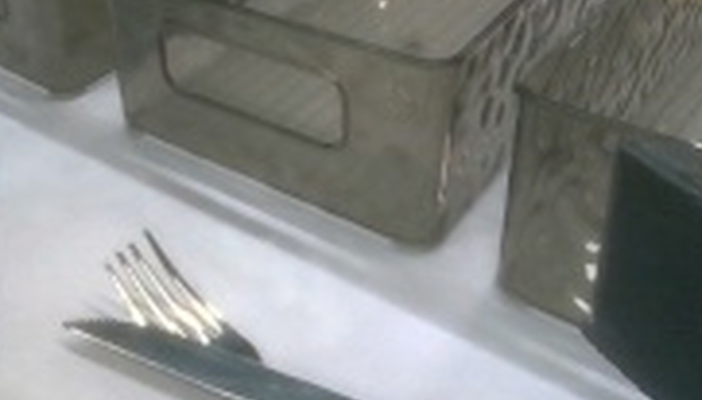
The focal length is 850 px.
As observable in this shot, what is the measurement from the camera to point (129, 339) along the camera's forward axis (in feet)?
0.846

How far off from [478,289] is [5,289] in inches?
6.32

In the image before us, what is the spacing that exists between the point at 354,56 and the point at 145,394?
4.78 inches

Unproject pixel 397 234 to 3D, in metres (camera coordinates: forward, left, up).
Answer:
(0.304, -0.015, -0.012)

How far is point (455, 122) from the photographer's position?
27.4cm

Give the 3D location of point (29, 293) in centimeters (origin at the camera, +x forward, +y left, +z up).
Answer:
(28.0, 11.0, -3.2)

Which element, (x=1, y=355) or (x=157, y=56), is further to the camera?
(x=157, y=56)

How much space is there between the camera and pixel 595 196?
0.810ft

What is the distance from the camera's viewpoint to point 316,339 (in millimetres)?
272

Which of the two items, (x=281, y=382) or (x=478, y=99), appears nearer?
(x=281, y=382)

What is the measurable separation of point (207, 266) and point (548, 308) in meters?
0.112

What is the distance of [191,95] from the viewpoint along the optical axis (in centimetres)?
32.0

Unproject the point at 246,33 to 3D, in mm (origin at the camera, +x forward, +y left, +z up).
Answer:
(286, 36, 57)

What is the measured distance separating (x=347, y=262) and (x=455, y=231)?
0.139ft

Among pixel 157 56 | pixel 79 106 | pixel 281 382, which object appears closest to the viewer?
pixel 281 382

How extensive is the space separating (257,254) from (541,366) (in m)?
0.099

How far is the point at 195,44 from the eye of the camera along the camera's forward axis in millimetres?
307

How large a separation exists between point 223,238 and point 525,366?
0.363 ft

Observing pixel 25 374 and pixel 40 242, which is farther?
pixel 40 242

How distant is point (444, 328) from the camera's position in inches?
10.92

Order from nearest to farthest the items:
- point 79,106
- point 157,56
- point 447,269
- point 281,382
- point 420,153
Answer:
point 281,382 < point 420,153 < point 447,269 < point 157,56 < point 79,106

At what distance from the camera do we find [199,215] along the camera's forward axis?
0.317 meters

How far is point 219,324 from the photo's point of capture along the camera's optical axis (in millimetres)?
272
